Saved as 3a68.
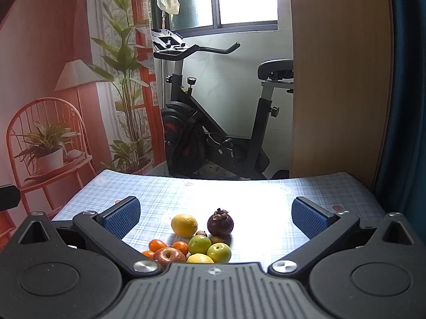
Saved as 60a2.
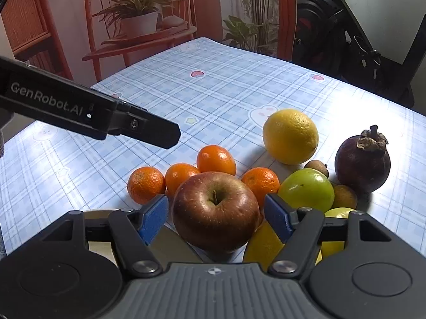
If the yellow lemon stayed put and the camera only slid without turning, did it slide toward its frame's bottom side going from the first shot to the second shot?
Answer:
yes
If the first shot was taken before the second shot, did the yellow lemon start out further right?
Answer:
no
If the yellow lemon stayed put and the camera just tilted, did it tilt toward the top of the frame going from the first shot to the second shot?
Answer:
no
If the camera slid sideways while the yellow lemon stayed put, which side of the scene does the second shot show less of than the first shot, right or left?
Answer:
right
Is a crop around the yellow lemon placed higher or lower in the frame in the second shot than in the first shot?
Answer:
higher
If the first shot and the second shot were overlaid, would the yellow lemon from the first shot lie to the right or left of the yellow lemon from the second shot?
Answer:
left
